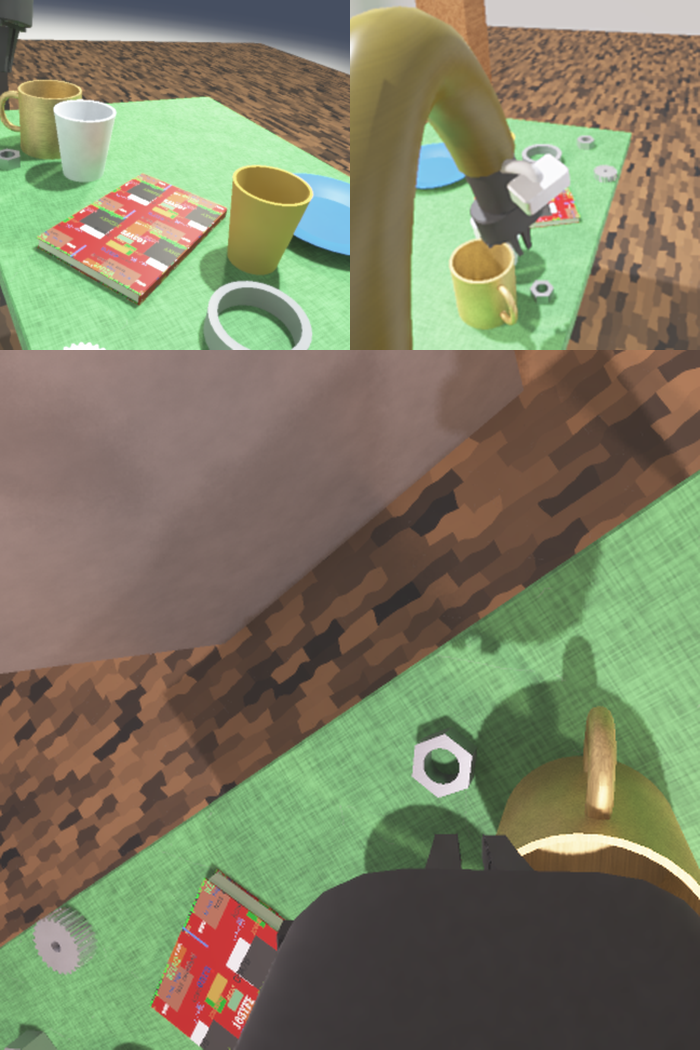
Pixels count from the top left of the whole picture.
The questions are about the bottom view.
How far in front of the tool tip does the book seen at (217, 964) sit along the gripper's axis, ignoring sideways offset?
16.5 centimeters
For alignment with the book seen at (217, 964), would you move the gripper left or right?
Left
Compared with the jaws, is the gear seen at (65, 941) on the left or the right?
Left
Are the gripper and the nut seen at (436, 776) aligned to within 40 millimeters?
Yes
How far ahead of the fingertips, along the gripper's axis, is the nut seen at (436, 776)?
12.2 centimeters
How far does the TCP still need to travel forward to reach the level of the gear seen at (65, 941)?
20.2 centimeters
